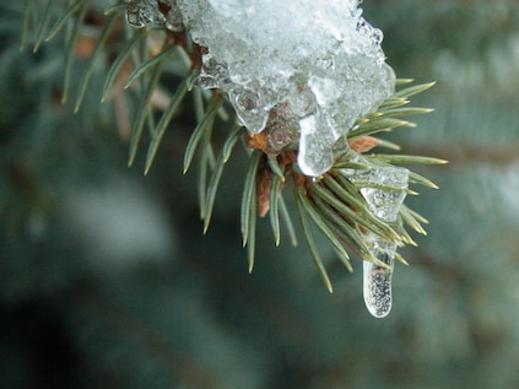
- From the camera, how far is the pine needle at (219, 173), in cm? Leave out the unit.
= 19.1
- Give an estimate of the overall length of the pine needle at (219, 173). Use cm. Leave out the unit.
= 2.0
